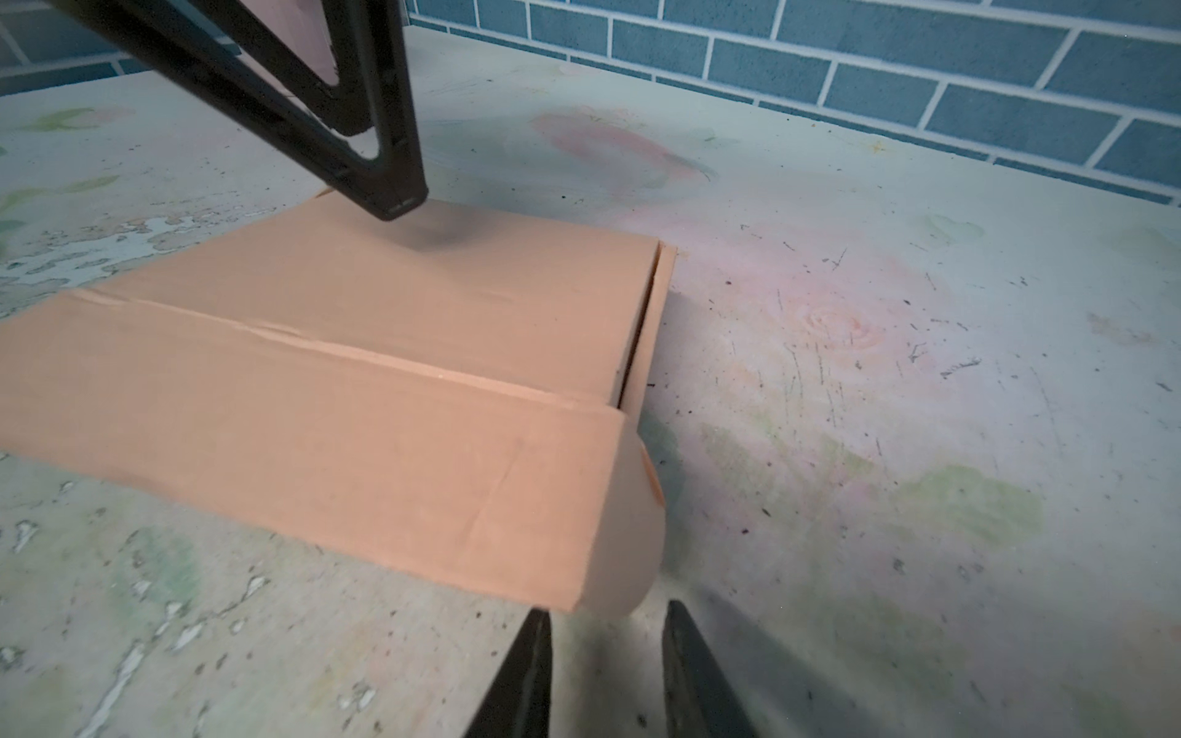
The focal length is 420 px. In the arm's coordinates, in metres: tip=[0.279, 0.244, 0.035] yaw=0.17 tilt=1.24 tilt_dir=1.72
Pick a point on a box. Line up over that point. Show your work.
Box: at (358, 382)
Where the gripper would land: (595, 651)
Error right in the picture ≈ -0.056 m
Error up in the picture ≈ 0.035 m
Picture right, in the arm's axes = (cos(yaw), sin(yaw)) = (cos(0.17), sin(0.17)) = (0.986, 0.169)
Picture up, in the arm's axes = (-sin(yaw), cos(yaw)) = (-0.169, 0.986)
Move = error right * picture right + error up * picture up = -0.056 * (0.986, 0.169) + 0.035 * (-0.169, 0.986) = (-0.061, 0.025) m
New position = tip + move = (0.279, 0.244) + (-0.061, 0.025) = (0.218, 0.269) m
Distance to move = sqrt((-0.061)^2 + 0.025^2) = 0.066 m
Lined up before the move (within 0.02 m)? 0.066 >= 0.02, so no
